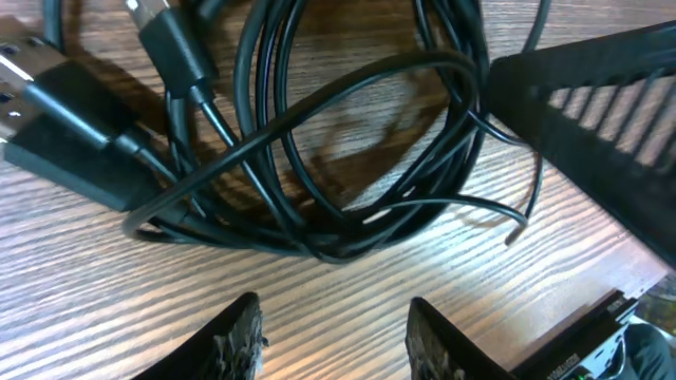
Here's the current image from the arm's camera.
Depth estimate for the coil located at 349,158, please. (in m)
about 0.131 m
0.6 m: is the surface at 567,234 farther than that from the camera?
no
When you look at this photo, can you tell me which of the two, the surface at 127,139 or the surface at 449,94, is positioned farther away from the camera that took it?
the surface at 449,94
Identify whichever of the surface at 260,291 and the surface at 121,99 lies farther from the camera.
the surface at 260,291
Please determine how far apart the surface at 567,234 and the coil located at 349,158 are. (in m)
about 0.217 m
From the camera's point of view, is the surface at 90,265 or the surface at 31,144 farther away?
the surface at 90,265
